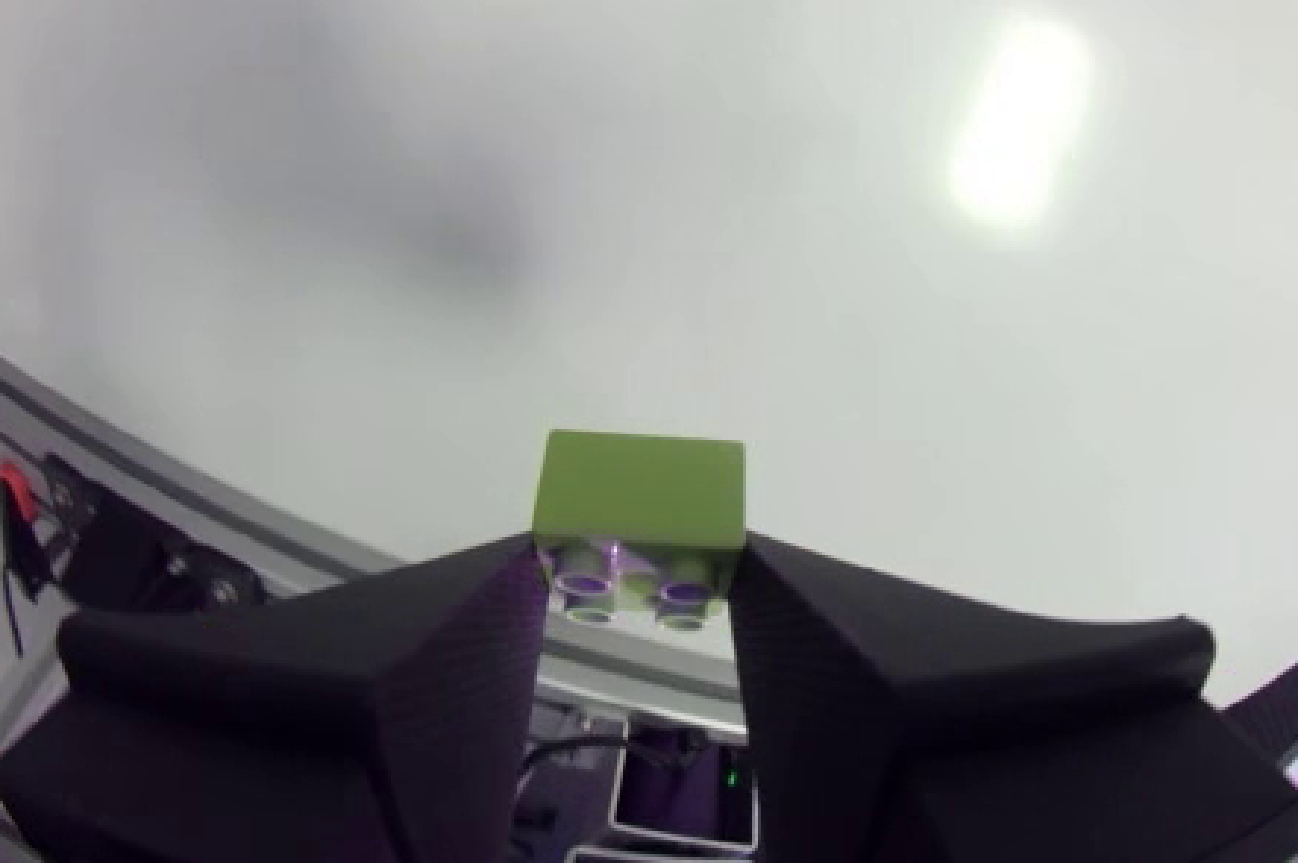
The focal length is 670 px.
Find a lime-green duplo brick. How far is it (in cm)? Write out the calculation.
Pixel: (641, 497)
Endpoints: (533, 521), (744, 538)
Size in the image = sqrt((744 - 533)**2 + (538 - 521)**2) = 212 px
Physical size ~ 3.2 cm
Distance = focal length * physical size / size in the image = 670 * 3.2 / 212 = 10.1 cm
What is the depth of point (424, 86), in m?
0.191
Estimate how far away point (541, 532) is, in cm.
9.9
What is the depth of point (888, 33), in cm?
17.0
